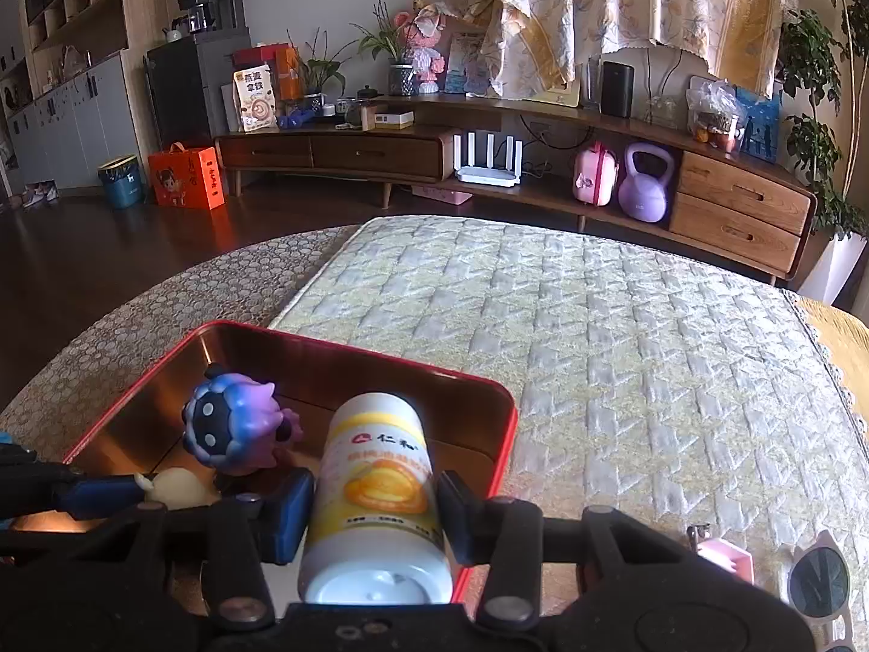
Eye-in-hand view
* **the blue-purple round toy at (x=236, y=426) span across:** 5.6 centimetres
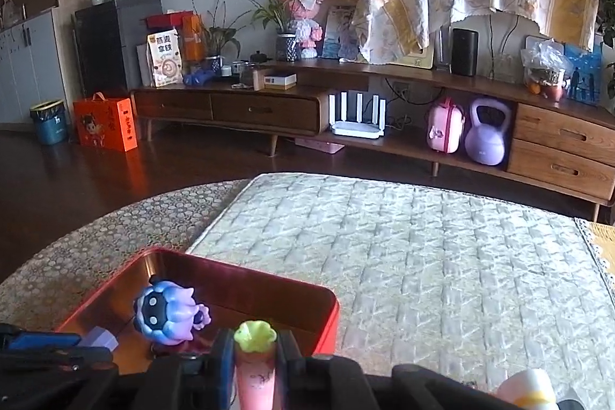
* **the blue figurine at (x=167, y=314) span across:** 5.2 centimetres
